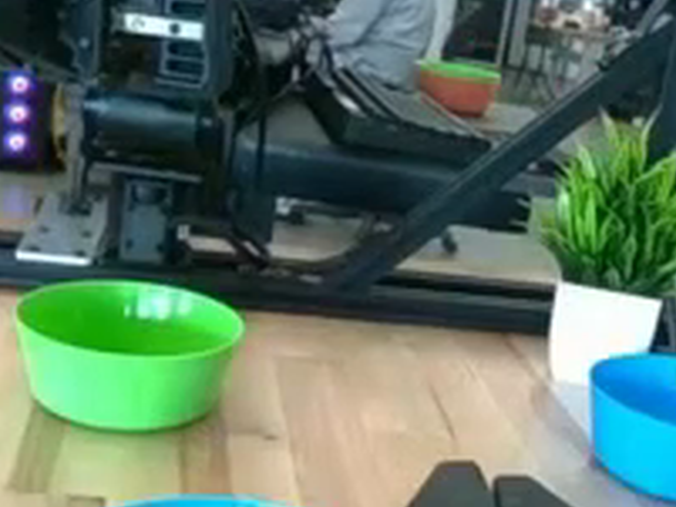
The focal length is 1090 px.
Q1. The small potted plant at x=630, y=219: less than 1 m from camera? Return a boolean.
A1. true

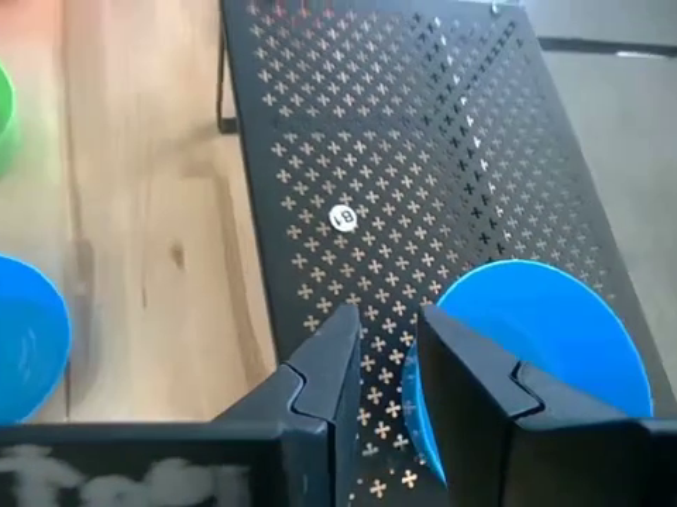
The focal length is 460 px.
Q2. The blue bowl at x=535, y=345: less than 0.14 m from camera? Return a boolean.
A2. false

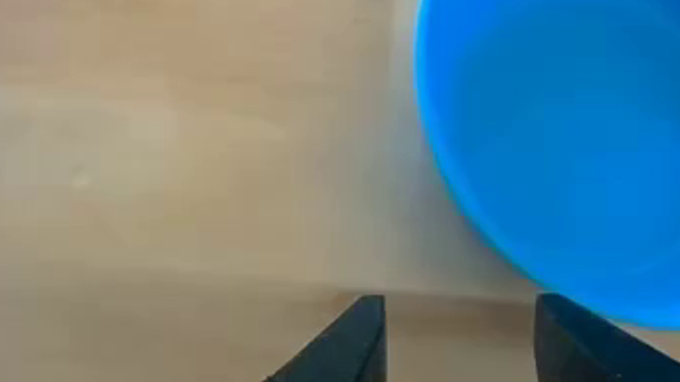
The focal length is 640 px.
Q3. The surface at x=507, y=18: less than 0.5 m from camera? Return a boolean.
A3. true

